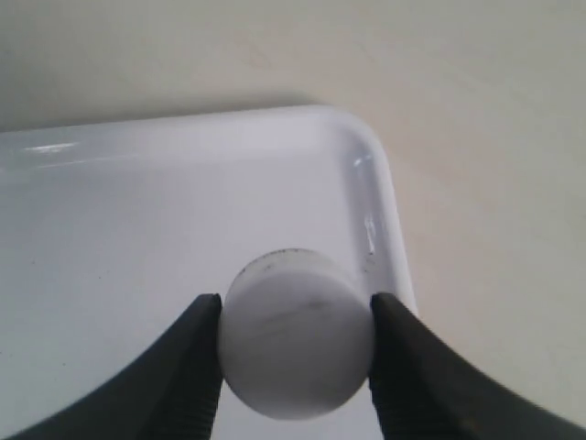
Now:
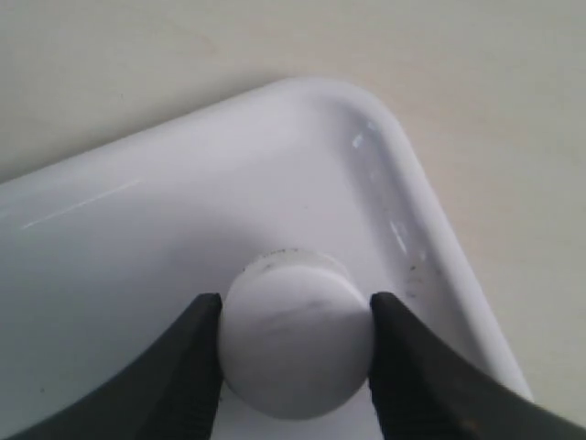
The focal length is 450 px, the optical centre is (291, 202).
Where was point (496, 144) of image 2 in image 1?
[446, 188]
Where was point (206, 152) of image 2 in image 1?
[244, 142]
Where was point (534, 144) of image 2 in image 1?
[470, 194]
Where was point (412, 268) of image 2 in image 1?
[370, 253]
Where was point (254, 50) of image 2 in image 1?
[294, 75]
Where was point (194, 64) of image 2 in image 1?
[248, 73]
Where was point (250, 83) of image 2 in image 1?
[286, 99]
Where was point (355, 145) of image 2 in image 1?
[355, 165]
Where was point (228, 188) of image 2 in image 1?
[255, 172]
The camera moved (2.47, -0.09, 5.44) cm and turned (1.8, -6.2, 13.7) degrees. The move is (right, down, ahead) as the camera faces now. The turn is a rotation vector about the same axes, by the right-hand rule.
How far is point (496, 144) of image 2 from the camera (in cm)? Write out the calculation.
Match in image 1: (446, 188)
Lens distortion: small
With the camera's turn undone = (446, 188) rotated by (-1.8, 6.2, -13.7) degrees = (495, 158)
Disparity in y = 158 - 144 = 14 px
Pixels from centre = 158 - 202 = -44 px
Depth = (focal length * move down - pixels from centre * move ahead) / disparity = (450 * (-0.09) - (-44) * 5.44) / 14 = (-40.5 - (-239.36)) / 14 = 198.86 / 14 = 14.2 cm
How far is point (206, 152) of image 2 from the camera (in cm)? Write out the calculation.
Match in image 1: (244, 142)
Lens distortion: small
With the camera's turn undone = (244, 142) rotated by (-1.8, 6.2, -13.7) degrees = (281, 164)
Disparity in x = 281 - 206 = 75 px
Pixels from centre = 281 - 291 = -10 px
Depth = (focal length * move right - pixels from centre * move ahead) / disparity = (450 * 2.47 - (-10) * 5.44) / 75 = (1111.5 - (-54.4)) / 75 = 1165.9 / 75 = 15.5 cm
